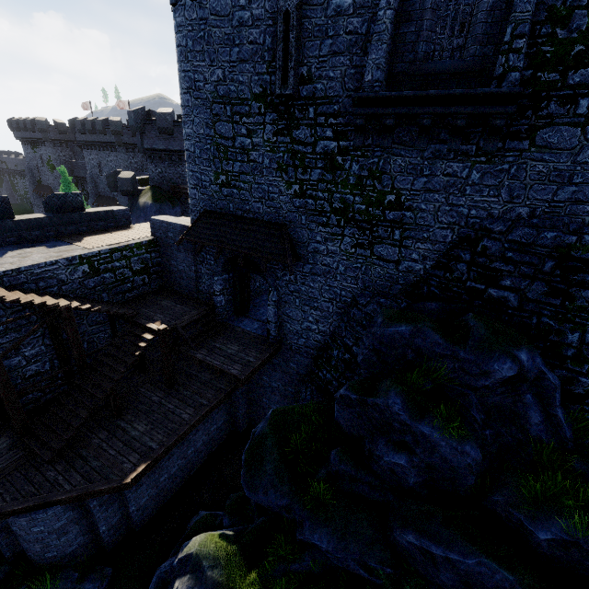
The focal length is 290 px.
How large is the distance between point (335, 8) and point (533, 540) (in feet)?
47.2

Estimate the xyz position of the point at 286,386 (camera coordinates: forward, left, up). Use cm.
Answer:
(1470, 39, -462)

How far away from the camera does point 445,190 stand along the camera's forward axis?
870 centimetres

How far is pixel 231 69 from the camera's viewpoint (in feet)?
34.9

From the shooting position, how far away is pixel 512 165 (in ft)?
25.6

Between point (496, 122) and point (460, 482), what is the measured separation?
359 inches

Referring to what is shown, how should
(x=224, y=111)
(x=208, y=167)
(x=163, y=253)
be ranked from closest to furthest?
(x=224, y=111) → (x=208, y=167) → (x=163, y=253)

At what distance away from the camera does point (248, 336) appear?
14234 mm

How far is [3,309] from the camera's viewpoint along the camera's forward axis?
1071 cm

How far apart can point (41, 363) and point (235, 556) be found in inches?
419

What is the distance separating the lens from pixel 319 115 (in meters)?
9.70

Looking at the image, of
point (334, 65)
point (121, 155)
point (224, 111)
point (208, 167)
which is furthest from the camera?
point (121, 155)

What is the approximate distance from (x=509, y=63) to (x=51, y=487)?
17.9m

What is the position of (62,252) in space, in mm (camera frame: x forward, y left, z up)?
(12570, 9919, 1787)

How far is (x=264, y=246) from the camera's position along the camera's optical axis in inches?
468

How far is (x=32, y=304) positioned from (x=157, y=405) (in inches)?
242

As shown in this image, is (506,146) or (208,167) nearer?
(506,146)

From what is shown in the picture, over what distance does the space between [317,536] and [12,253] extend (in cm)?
1541

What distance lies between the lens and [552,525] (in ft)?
20.8

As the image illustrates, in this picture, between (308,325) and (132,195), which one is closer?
(308,325)

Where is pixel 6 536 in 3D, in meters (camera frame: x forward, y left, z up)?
(9.74, 9.51, -7.99)

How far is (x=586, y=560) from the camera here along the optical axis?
6.14 m

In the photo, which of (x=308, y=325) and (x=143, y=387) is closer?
(x=308, y=325)
